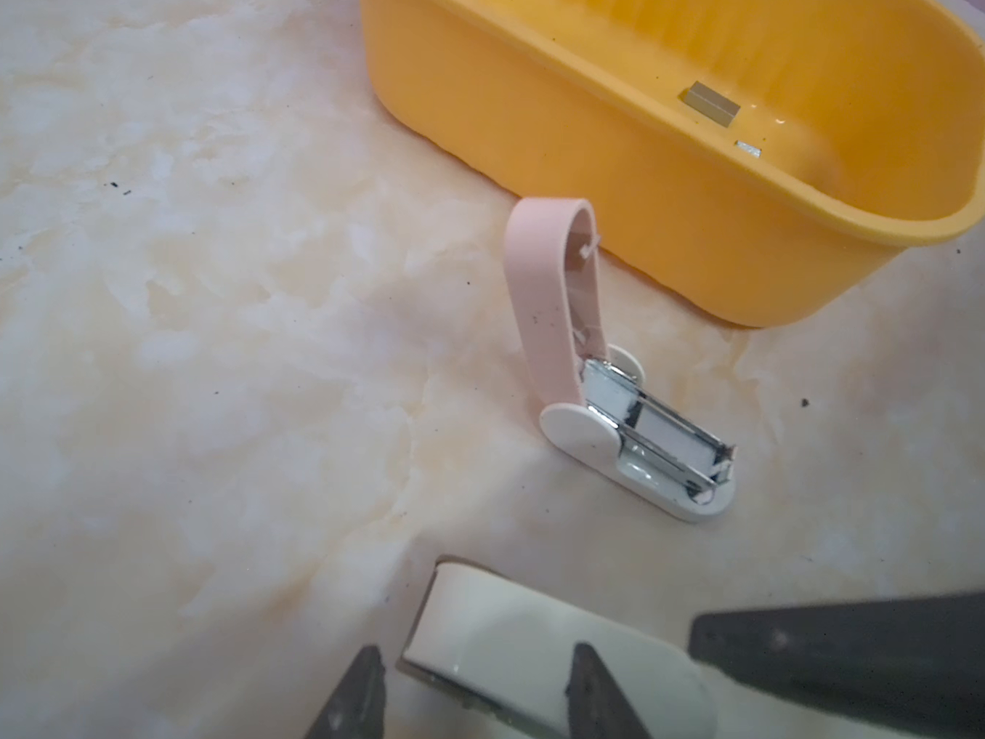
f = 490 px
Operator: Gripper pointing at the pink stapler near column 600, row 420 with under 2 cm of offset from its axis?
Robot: nope
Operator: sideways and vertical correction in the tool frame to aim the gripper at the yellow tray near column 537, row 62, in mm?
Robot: The sideways and vertical offset from the gripper's axis to the yellow tray near column 537, row 62 is 22 mm to the right and 106 mm up.
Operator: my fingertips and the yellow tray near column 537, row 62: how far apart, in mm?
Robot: The gap from the gripper tips to the yellow tray near column 537, row 62 is around 158 mm.
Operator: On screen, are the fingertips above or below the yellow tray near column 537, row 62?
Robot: In the picture, the fingertips are below the yellow tray near column 537, row 62.
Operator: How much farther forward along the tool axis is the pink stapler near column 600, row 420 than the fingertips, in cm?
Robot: The remaining forward travel before the fingers are even with the pink stapler near column 600, row 420 is 6.2 cm.
